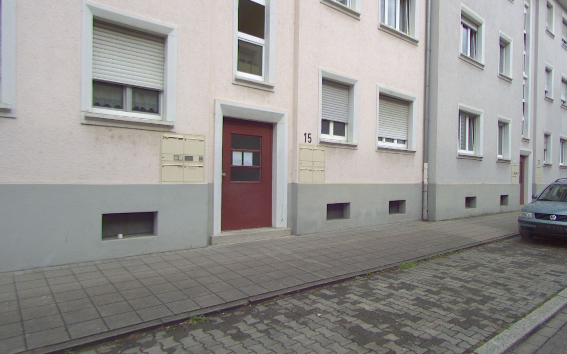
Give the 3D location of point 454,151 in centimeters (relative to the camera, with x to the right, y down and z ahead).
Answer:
(532, -78, 1126)

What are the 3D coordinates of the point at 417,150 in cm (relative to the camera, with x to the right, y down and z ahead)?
(395, -75, 1069)

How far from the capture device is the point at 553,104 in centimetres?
1743

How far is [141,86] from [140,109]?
339 millimetres

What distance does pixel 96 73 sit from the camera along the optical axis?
5.51 m

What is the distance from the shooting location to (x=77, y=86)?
523cm

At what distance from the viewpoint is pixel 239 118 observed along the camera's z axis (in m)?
7.27

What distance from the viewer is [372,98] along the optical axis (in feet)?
30.5

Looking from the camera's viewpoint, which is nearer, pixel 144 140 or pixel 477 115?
pixel 144 140

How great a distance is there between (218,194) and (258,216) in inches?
46.6

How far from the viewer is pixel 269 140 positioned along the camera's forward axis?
7.70m

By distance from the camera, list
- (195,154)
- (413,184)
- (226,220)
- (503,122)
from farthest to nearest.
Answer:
(503,122), (413,184), (226,220), (195,154)

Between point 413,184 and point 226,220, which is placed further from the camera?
point 413,184

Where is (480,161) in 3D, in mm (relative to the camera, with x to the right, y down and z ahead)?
(6783, -512, 12423)

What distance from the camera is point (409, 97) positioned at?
10.4 meters

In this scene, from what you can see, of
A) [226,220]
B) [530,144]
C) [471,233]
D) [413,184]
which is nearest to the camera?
[226,220]

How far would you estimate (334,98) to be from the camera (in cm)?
869

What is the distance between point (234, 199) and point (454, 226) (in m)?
6.06

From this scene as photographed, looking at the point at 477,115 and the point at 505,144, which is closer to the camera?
the point at 477,115

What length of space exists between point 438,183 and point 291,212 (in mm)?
5229

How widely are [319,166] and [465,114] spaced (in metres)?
6.99

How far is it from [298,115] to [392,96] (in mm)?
3688

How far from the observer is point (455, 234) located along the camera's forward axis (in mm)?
8544
